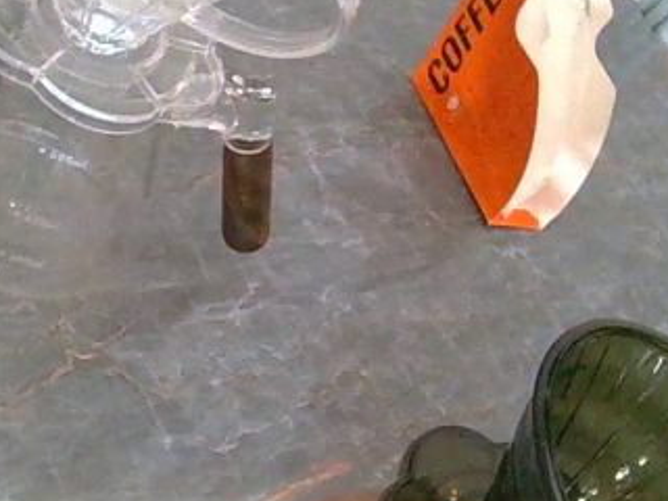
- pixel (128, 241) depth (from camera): 38.0cm
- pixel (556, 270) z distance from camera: 56.3cm
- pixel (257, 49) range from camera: 26.4cm
